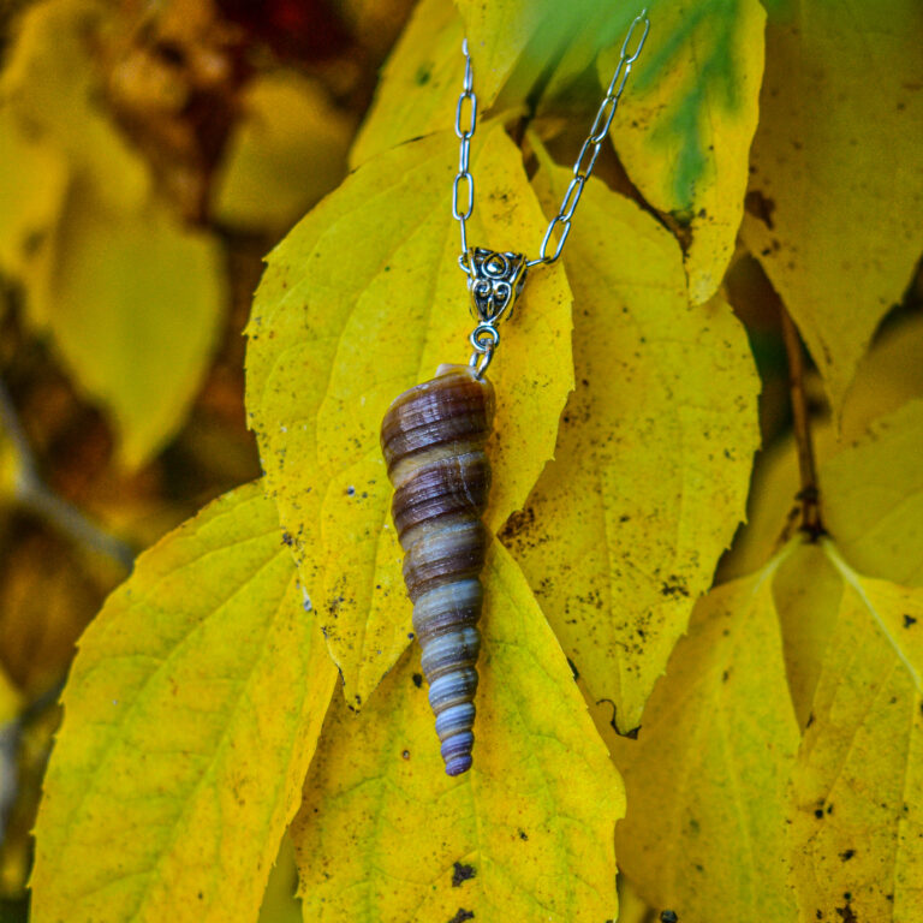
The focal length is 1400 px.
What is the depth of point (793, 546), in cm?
16.7
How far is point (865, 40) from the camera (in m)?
0.15
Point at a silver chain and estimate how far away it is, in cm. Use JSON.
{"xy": [564, 214], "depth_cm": 15.7}
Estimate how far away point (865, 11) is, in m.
0.16
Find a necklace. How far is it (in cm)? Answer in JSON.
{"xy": [459, 436], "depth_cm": 14.9}
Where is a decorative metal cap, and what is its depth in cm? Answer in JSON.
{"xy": [494, 281], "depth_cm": 15.6}
